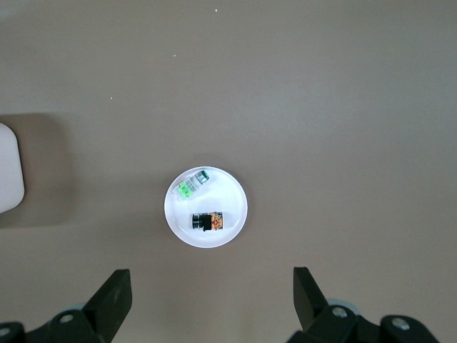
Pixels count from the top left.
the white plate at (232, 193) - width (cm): 18.5
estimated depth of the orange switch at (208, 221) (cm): 60.2
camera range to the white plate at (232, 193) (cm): 62.1
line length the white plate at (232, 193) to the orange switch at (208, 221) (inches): 3.3
